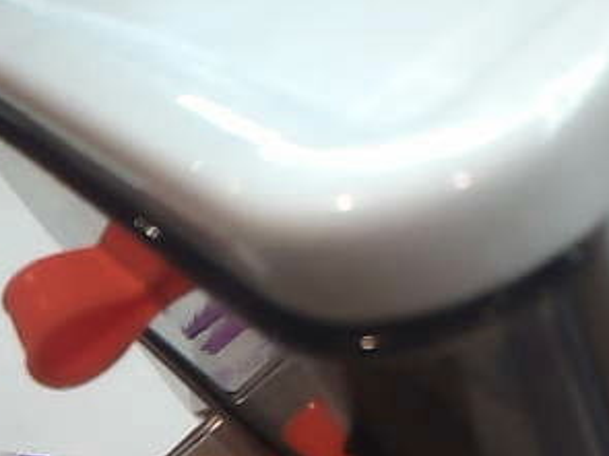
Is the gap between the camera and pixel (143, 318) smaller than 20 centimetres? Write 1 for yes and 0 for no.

1

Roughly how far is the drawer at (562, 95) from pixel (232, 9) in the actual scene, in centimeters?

Close to 4.0 centimetres.

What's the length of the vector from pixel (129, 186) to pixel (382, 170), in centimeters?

Straight line: 2.7 centimetres.

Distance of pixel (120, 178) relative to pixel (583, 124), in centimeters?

4.0 centimetres or so.

